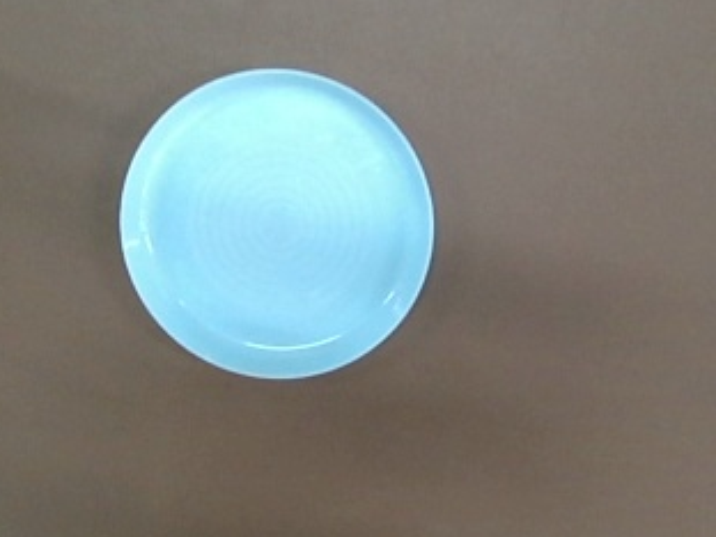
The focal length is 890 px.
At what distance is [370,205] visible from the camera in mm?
541

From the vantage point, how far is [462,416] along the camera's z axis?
22.45 inches

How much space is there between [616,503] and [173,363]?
0.305 m

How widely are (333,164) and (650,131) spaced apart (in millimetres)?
192

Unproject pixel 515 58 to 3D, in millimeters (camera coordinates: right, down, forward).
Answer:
(93, -124, 525)

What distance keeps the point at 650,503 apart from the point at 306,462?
9.10 inches

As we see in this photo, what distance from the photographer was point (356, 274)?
21.65 inches

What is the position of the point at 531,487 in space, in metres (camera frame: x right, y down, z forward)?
(0.115, 0.145, 0.580)

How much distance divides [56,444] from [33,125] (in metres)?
0.202

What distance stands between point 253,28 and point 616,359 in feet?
0.992

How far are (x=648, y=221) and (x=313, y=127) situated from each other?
21.3cm

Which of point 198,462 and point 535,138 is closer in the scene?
point 535,138

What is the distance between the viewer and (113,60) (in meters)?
0.528

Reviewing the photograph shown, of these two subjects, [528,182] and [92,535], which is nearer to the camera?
[528,182]

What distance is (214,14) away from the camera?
522 millimetres

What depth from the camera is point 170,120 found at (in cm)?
52.4

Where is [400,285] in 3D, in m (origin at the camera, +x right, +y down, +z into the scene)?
(0.026, 0.011, 0.544)

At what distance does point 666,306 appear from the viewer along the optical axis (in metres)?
0.555

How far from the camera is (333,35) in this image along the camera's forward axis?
20.63 inches

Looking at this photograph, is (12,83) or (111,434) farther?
(111,434)

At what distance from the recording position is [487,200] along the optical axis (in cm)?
54.3
